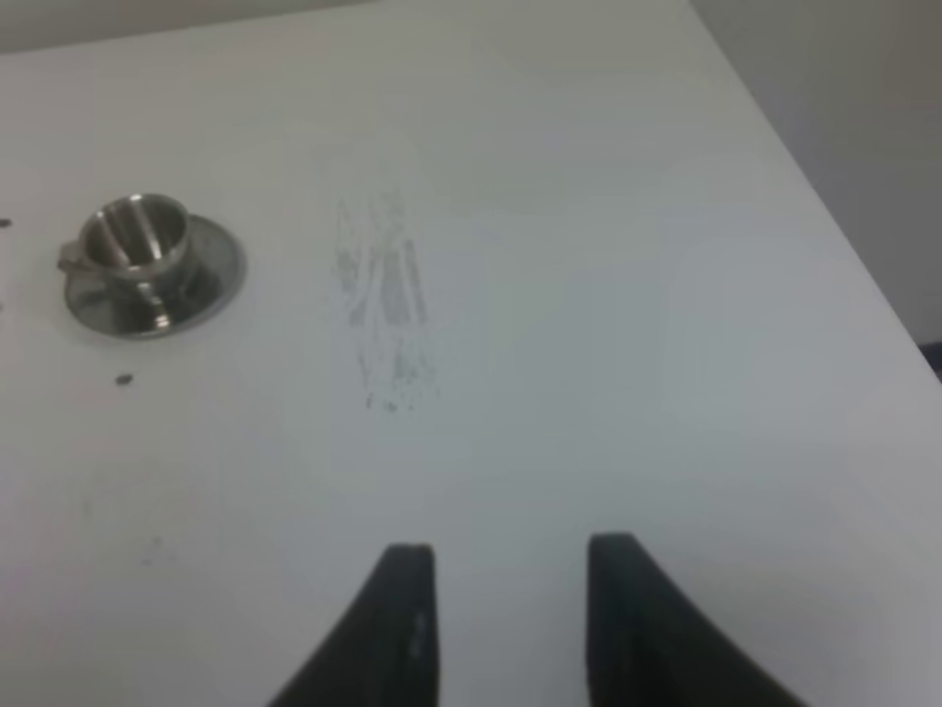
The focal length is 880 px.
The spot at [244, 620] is 0.000 meters above the table.
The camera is 0.345 meters above the table.
